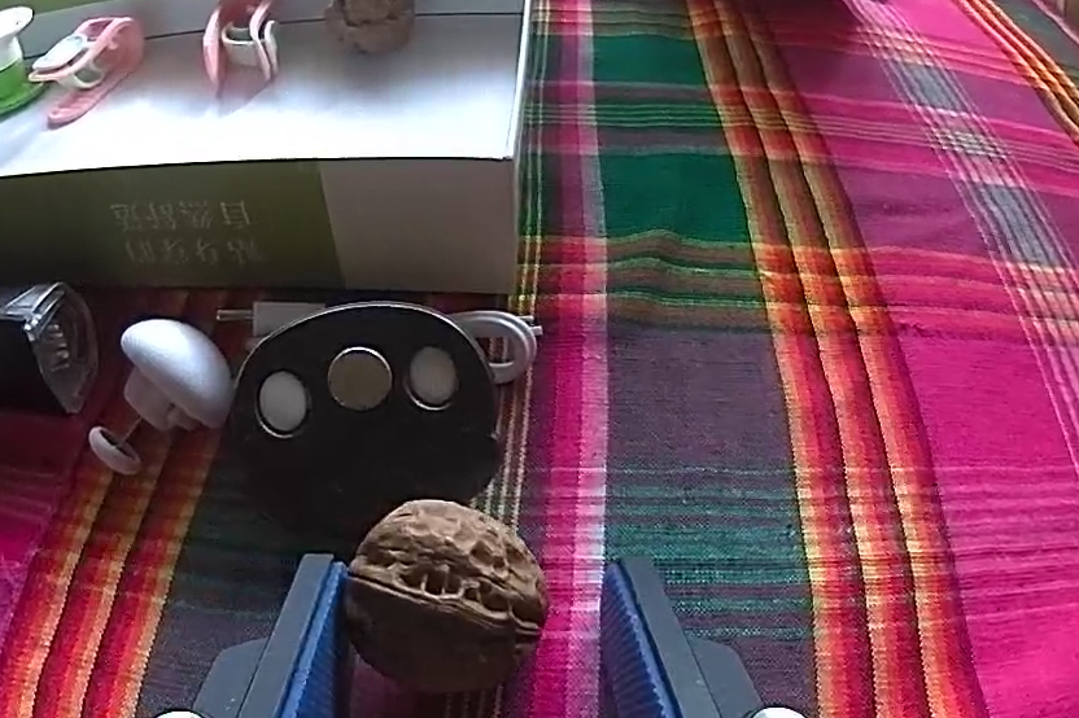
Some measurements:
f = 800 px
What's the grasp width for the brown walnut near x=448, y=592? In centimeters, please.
2.9 cm

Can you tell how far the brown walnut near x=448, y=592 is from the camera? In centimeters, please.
10.9 cm

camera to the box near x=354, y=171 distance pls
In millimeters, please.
148 mm

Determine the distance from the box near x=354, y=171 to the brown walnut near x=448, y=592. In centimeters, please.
8.2 cm

